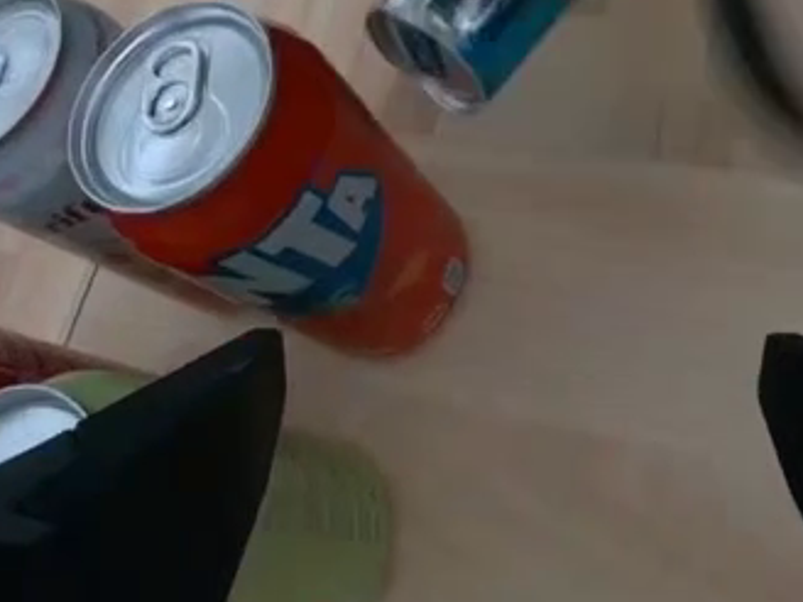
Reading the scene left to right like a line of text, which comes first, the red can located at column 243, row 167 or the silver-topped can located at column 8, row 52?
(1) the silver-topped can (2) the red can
1
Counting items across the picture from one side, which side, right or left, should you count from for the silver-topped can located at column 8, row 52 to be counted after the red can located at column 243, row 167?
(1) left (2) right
2
